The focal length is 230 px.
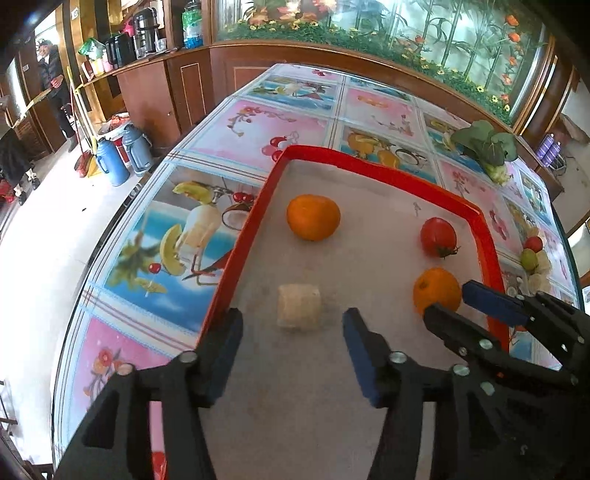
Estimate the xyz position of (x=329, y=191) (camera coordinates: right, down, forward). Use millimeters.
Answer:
(32, -53, 183)

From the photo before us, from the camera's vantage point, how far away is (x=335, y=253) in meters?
0.156

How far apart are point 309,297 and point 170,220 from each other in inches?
4.64

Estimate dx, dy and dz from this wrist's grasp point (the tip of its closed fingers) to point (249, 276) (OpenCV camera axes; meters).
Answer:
(-0.026, -0.021, 0.009)

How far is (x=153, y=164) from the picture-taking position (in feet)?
3.960

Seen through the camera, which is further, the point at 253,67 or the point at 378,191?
the point at 253,67

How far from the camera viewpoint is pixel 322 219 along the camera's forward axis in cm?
14.1

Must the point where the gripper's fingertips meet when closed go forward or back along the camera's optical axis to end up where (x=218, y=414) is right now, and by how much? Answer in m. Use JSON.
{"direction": "back", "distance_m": 0.032}

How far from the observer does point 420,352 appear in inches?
4.91

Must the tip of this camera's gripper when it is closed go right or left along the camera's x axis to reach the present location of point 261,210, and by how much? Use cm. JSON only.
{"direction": "left", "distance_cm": 2.0}

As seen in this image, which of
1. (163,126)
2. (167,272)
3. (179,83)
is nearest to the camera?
(167,272)

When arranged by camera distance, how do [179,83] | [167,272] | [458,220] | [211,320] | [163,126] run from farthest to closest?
[163,126]
[179,83]
[458,220]
[167,272]
[211,320]

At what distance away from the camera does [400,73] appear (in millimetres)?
718

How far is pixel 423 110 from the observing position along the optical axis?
31.0 centimetres

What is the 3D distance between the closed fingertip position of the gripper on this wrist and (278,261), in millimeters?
36

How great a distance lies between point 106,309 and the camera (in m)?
0.114

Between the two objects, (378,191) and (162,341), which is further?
(378,191)

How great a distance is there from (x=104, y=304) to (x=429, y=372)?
189 mm

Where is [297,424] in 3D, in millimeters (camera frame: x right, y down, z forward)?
(3, 95, 100)

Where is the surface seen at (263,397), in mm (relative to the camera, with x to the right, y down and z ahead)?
(-16, 79, 107)

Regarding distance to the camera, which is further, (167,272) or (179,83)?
(179,83)

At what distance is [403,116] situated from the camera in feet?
0.966

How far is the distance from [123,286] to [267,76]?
15.67 inches

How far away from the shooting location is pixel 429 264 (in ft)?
0.519

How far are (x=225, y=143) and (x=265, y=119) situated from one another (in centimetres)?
6.8

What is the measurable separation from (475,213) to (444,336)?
143mm

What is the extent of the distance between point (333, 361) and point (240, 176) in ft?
0.526
